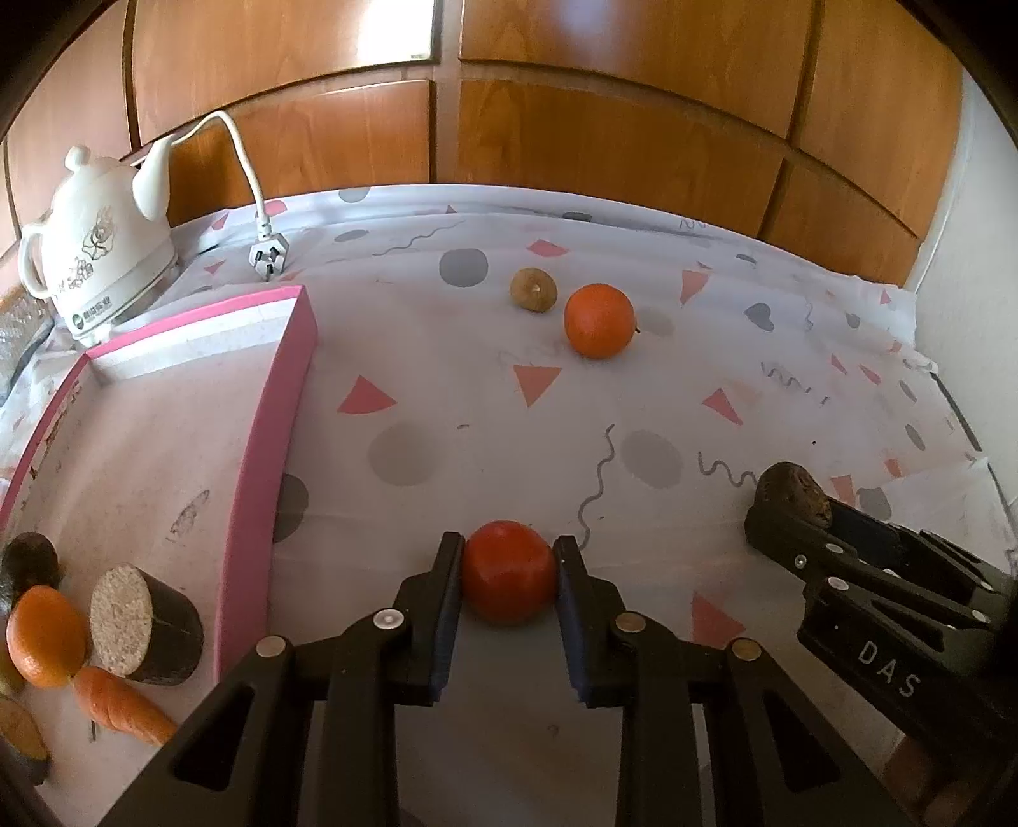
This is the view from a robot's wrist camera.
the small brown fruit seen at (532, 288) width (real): 28 mm
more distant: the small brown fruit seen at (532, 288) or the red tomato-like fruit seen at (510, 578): the small brown fruit
